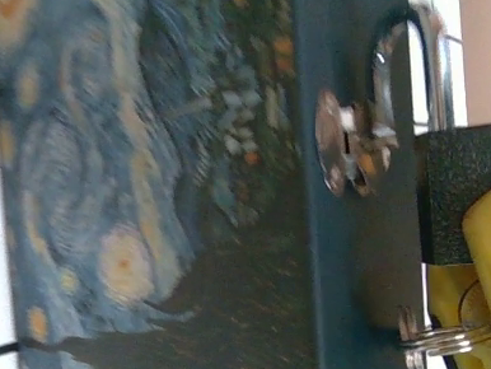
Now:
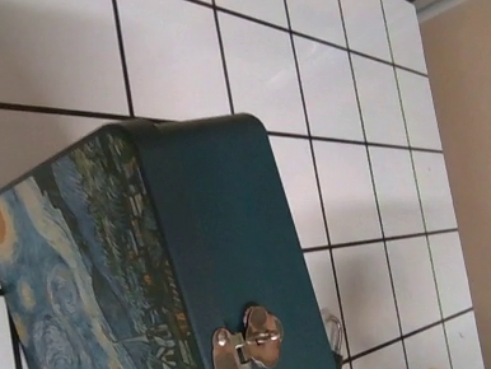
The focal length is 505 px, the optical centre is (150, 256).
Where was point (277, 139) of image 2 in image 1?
out of view
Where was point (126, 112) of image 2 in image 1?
out of view
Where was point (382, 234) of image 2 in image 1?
hidden
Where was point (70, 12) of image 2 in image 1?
out of view
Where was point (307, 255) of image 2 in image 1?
hidden
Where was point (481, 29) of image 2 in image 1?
out of view
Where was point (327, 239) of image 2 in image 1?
hidden
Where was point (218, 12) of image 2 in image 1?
out of view
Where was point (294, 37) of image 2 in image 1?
out of view
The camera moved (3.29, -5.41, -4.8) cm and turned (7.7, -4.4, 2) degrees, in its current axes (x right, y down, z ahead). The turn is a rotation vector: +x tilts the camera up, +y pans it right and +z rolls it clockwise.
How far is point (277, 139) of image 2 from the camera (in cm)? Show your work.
Match in image 1: out of view, so can't triangulate
Depth ≈ 42.0 cm
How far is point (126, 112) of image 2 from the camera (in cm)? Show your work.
Match in image 1: out of view, so can't triangulate
Depth ≈ 32.4 cm
